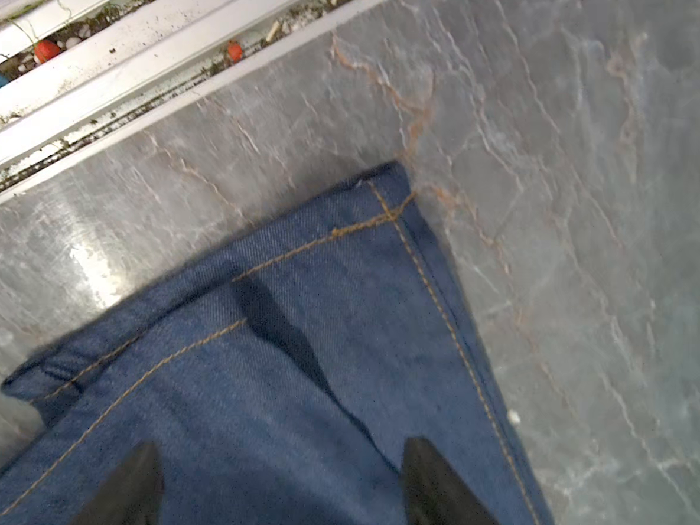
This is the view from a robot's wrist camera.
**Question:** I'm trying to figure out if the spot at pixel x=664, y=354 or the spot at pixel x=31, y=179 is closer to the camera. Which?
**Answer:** spot at pixel x=31, y=179

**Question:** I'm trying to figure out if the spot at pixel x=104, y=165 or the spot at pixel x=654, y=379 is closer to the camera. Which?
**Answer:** spot at pixel x=104, y=165

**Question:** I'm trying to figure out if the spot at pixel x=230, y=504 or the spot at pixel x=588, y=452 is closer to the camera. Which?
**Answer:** spot at pixel x=230, y=504

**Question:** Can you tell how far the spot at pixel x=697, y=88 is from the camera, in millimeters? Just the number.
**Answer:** 169

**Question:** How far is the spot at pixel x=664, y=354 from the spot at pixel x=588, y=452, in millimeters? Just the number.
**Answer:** 51

